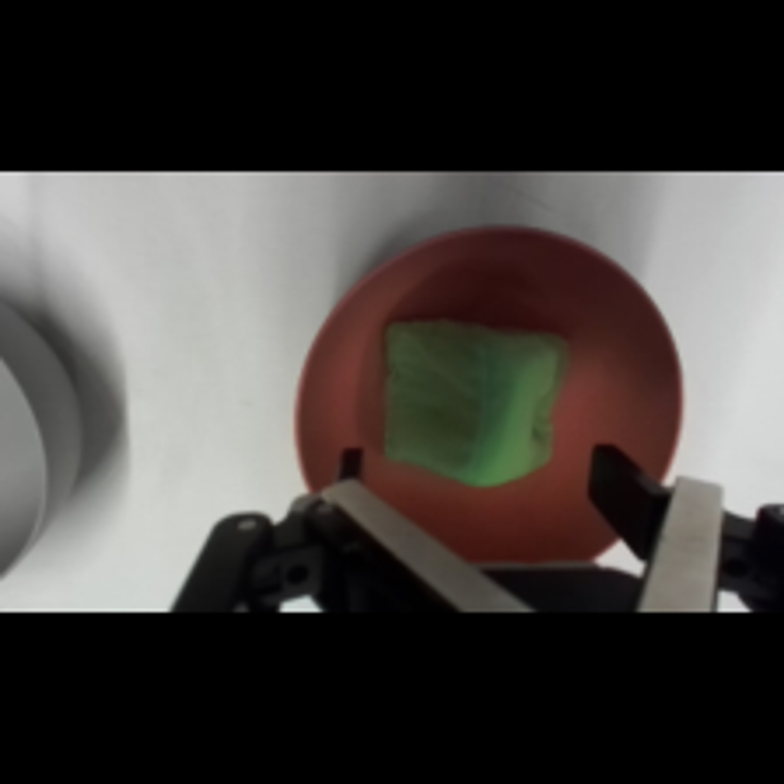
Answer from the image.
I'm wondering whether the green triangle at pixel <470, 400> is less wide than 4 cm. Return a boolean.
false
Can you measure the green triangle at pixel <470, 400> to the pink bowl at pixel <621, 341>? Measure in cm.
7.7
